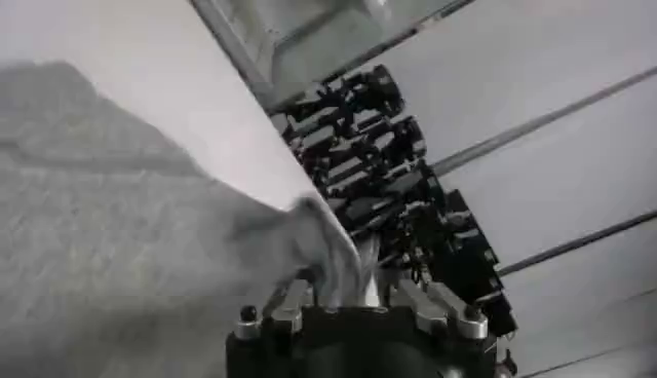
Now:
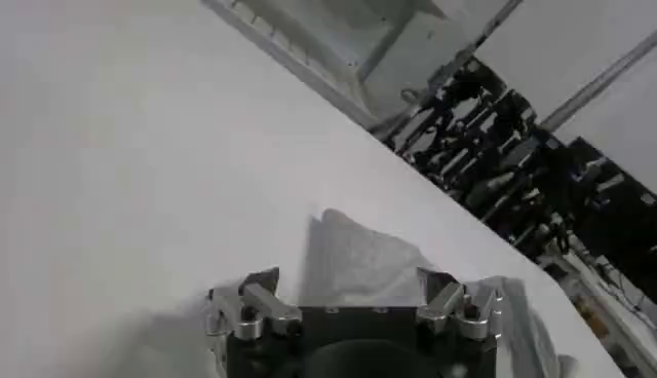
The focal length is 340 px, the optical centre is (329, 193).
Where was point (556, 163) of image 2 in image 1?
[430, 199]
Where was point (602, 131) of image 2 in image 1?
[474, 190]
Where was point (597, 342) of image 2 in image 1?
hidden
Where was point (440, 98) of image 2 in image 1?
[348, 99]
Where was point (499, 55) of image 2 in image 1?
[414, 89]
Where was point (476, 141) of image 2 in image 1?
[369, 156]
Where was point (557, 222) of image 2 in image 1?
[418, 255]
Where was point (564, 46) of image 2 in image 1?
[466, 103]
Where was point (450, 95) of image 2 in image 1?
[356, 99]
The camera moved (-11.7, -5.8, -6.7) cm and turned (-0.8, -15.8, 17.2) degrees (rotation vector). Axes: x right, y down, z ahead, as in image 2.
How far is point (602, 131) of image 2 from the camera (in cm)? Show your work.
Match in image 1: (474, 190)
Lens distortion: small
With the camera's turn undone = (474, 190) rotated by (0.8, 15.8, -17.2) degrees = (592, 118)
Parallax in y = 118 - 131 = -13 px
Pixels from centre = 118 - 193 = -75 px
Depth = (focal length * move down - pixels from centre * move ahead) / parallax = (340 * (-5.8) - (-75) * (-6.7)) / (-13) = (-1972 - 502.5) / (-13) = -2474.5 / (-13) = 190.3 cm
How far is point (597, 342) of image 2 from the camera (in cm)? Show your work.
Match in image 1: hidden, so can't triangulate
Depth by eye ≈ 72.4 cm
